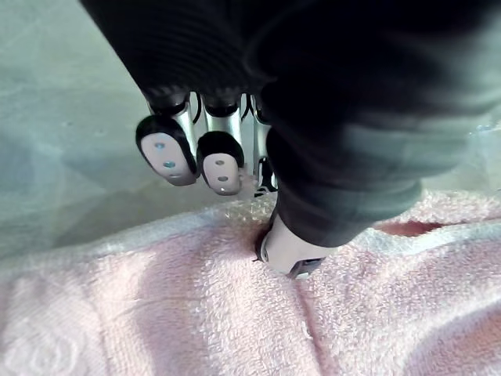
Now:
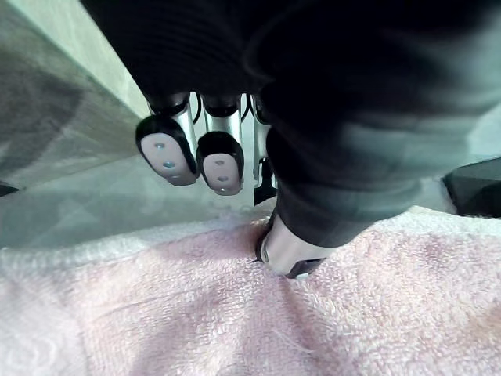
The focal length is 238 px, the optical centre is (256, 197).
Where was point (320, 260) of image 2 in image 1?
on the gripper
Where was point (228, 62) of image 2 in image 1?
on the gripper
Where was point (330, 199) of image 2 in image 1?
on the gripper
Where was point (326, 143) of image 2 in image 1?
on the gripper
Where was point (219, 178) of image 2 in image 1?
moved
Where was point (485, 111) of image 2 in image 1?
on the gripper
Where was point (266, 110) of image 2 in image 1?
on the gripper
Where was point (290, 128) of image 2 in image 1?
on the gripper
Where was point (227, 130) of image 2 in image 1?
on the gripper
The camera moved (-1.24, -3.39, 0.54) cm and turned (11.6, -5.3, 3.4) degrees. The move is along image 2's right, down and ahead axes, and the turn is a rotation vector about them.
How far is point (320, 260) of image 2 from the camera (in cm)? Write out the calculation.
Same point in image 1: it moves with the camera, so can't triangulate
Depth ≈ 8.2 cm
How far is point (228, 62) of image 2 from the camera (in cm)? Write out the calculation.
Same point in image 1: it moves with the camera, so can't triangulate
Depth ≈ 6.6 cm
